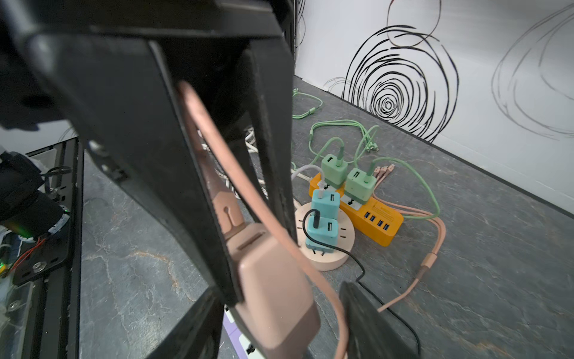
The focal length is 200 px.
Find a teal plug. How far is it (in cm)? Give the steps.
Pixel: (326, 201)
Edges: (311, 201), (339, 206)
Span in the image = √((339 − 311)² + (206 − 201)²) = 28 px
Actual span ≈ 4.0 cm
Distance = focal length × actual span ÷ span in the image = 200 × 4.0 ÷ 28 = 28.6 cm
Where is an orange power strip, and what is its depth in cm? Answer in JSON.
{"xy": [375, 218], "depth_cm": 31.9}
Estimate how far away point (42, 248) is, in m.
0.333
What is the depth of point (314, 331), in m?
0.078
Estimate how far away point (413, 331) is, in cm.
24.6
